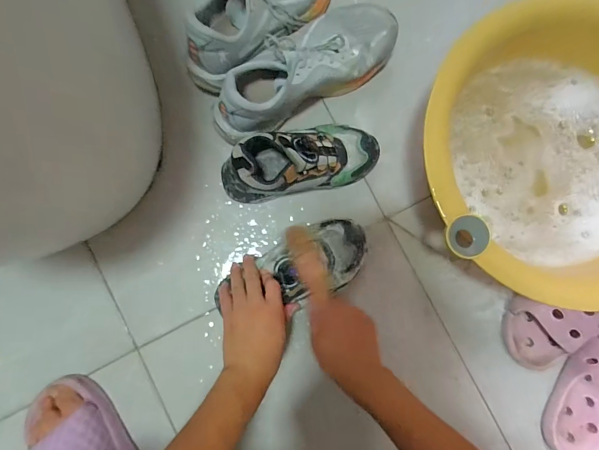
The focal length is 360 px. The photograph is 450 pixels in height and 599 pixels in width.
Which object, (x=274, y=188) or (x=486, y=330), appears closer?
(x=274, y=188)

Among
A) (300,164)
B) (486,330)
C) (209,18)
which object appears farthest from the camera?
(486,330)

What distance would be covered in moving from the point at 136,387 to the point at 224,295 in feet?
0.620

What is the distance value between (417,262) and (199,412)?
0.347m

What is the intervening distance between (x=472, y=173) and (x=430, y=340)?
239mm

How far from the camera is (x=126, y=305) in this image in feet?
1.672

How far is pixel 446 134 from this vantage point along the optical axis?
0.417 m

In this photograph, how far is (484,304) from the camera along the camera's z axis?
20.80 inches

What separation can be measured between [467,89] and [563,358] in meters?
0.397

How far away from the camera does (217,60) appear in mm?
462

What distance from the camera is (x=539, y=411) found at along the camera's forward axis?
51.0 centimetres

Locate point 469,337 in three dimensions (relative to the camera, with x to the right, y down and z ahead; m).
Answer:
(0.247, 0.163, 0.524)

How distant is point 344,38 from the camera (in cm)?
50.4

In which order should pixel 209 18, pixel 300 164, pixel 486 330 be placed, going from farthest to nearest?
pixel 486 330 → pixel 209 18 → pixel 300 164

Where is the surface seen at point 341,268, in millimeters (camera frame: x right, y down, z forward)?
(56, 59, 487)

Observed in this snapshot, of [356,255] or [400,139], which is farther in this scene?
[400,139]

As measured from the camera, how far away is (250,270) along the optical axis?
46.2 cm

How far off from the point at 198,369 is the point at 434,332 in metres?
0.335

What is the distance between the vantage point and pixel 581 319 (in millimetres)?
486

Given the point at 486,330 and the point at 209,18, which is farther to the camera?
the point at 486,330

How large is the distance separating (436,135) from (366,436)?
15.14 inches

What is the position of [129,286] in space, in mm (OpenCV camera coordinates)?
(-241, 87, 512)

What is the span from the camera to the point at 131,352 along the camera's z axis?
0.497 meters
